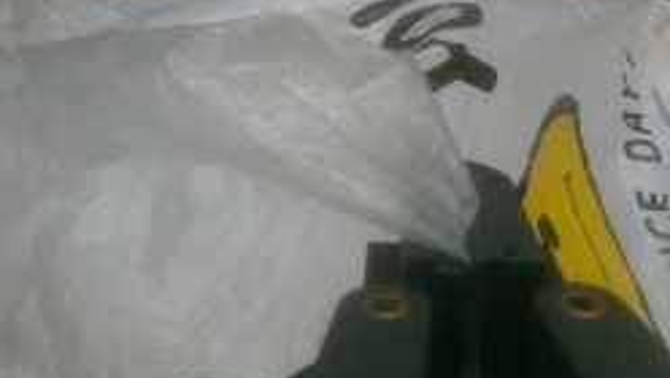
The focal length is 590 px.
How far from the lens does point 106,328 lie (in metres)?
0.212

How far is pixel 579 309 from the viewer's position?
0.068m

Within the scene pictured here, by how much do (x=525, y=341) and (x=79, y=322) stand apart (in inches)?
7.19

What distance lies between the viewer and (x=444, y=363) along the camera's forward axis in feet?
0.262

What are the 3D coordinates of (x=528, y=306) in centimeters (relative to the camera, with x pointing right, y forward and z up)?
(2.6, 7.8, -1.6)

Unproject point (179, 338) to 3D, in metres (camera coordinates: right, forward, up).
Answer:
(-0.052, 0.207, -0.051)

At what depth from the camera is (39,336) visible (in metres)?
0.217

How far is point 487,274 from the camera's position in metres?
0.079

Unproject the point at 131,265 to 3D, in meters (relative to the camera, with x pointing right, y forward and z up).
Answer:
(-0.071, 0.216, -0.027)

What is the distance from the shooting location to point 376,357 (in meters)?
0.064

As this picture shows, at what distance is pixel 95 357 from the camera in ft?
0.684

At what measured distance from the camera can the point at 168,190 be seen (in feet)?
0.706

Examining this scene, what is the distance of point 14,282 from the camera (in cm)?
23.0

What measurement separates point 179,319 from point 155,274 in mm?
18

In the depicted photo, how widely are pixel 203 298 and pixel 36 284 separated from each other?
65 mm
